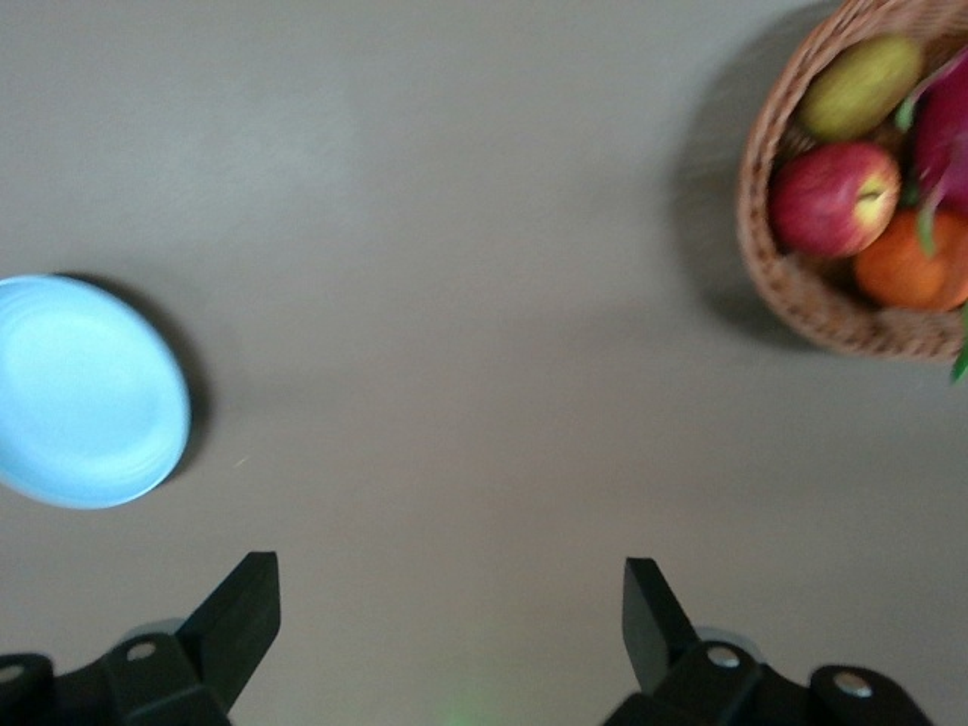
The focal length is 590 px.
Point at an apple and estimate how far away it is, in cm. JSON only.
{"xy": [835, 198], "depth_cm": 35.7}
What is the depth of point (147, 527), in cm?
53.5
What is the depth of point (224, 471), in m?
0.515
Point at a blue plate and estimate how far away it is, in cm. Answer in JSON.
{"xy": [83, 390], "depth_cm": 48.5}
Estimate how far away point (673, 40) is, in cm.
40.0
